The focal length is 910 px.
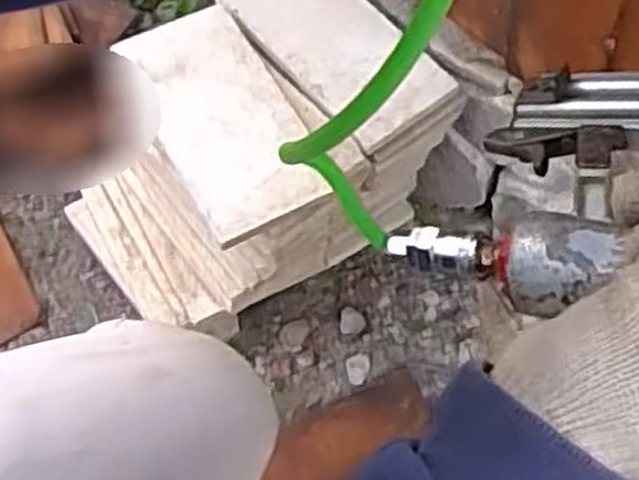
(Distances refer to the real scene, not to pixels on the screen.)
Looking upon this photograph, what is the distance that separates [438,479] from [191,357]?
0.802ft

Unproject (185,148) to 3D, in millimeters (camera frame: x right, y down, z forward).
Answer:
(-102, -70, 688)

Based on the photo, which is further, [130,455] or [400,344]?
[400,344]

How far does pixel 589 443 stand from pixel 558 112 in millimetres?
182

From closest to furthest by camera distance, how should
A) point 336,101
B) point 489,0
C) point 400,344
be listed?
point 489,0 < point 336,101 < point 400,344

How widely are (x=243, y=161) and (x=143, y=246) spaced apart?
0.755ft

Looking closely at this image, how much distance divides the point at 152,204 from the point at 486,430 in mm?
587

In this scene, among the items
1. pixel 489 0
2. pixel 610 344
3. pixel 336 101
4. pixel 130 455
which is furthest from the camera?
pixel 336 101

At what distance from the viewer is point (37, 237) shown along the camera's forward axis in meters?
0.952

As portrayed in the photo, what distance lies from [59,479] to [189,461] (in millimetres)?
73

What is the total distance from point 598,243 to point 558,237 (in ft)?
0.054

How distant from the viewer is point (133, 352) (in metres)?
0.541

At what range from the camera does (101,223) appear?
2.964 feet

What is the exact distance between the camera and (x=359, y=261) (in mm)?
907

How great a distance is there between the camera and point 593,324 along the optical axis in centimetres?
31.0

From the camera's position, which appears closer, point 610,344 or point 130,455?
point 610,344

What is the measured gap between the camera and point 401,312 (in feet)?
2.907

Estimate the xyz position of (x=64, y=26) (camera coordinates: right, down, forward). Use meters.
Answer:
(-0.271, -0.227, 0.961)

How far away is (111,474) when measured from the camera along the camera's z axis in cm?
50.3

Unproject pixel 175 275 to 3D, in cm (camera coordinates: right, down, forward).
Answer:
(-13.4, 3.2, 84.6)

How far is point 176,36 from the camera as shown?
0.728m

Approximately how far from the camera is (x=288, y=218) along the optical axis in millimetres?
668
